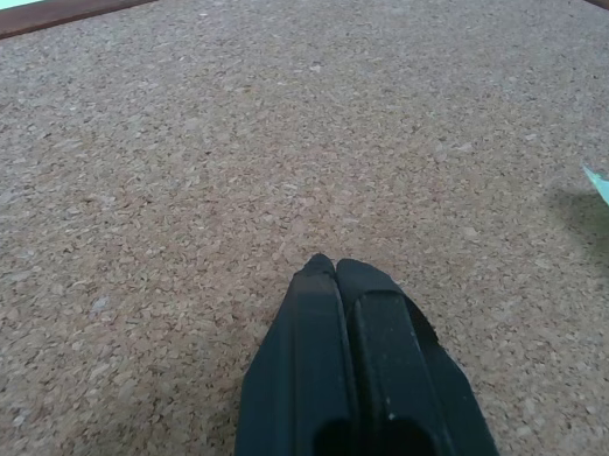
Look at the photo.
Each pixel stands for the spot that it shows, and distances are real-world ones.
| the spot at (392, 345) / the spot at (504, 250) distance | 2.5 inches |
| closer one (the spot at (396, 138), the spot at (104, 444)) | the spot at (104, 444) |
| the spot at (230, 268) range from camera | 4.2 inches |
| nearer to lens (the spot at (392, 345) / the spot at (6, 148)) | the spot at (392, 345) |
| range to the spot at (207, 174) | 5.0 inches |
